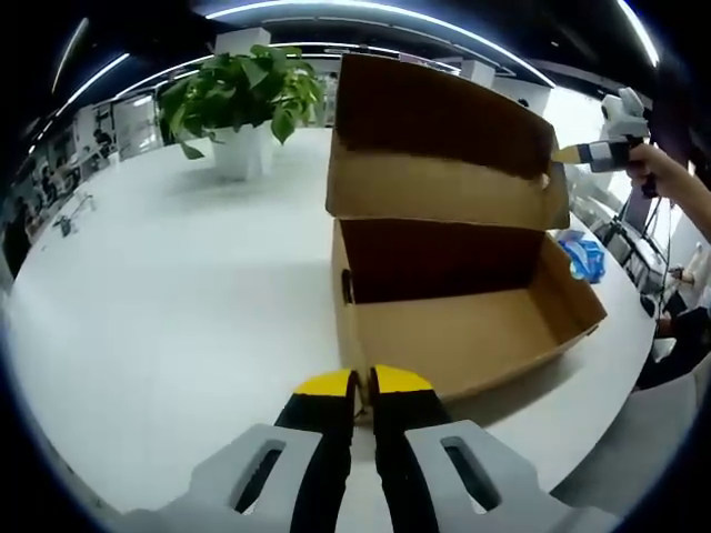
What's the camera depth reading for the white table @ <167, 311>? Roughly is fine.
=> 0.20 m or so.
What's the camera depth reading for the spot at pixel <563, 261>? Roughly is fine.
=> 0.22 m or so.
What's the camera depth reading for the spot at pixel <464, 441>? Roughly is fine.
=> 0.05 m or so.
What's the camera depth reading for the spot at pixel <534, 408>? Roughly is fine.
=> 0.17 m or so.
